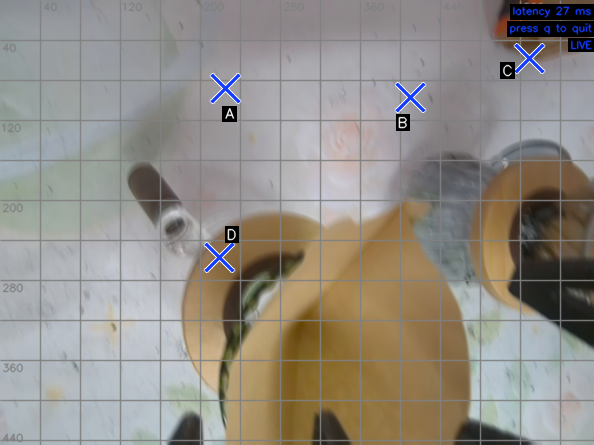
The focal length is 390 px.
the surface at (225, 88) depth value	307 mm
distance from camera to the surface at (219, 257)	194 mm
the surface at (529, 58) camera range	399 mm
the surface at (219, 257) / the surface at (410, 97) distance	251 mm
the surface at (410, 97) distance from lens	362 mm
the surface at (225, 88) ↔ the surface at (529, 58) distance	300 mm
